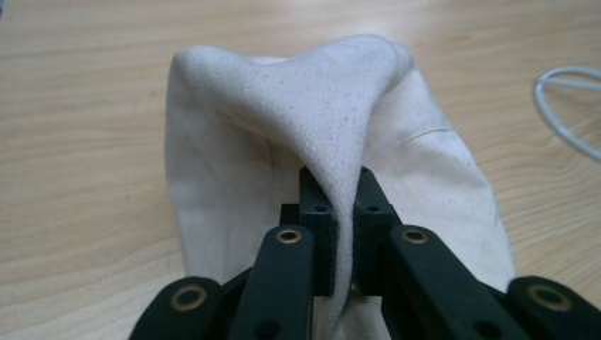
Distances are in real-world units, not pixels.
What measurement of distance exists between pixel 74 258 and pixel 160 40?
216 millimetres

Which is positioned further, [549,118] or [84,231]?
[549,118]

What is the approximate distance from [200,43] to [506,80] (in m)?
0.32

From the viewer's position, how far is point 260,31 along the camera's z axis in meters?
0.33

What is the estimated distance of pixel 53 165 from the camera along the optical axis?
0.22 meters

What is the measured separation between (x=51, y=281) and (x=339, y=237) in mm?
187

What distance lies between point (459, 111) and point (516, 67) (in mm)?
116

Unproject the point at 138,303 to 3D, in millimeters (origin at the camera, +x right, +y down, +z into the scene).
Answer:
(-93, 77, 176)

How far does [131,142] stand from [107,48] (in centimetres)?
11.9

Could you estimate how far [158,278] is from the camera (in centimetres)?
18.4

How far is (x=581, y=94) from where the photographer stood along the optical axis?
325 millimetres

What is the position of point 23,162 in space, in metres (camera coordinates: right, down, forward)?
(-0.197, -0.006, 0.216)

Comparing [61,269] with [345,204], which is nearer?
[345,204]

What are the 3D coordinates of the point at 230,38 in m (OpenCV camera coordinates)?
(-0.072, -0.135, 0.314)

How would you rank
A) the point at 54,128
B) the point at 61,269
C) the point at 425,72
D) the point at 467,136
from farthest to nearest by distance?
1. the point at 425,72
2. the point at 467,136
3. the point at 54,128
4. the point at 61,269

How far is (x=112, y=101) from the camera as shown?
0.26 meters

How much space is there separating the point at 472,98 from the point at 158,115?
11.58 inches

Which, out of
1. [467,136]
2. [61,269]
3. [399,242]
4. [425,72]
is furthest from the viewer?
[425,72]

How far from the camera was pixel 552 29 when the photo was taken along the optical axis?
0.39 metres

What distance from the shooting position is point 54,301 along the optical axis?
172 millimetres

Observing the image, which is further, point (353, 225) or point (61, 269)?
point (61, 269)

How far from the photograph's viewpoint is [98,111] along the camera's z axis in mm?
248

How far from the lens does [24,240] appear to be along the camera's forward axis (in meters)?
0.19
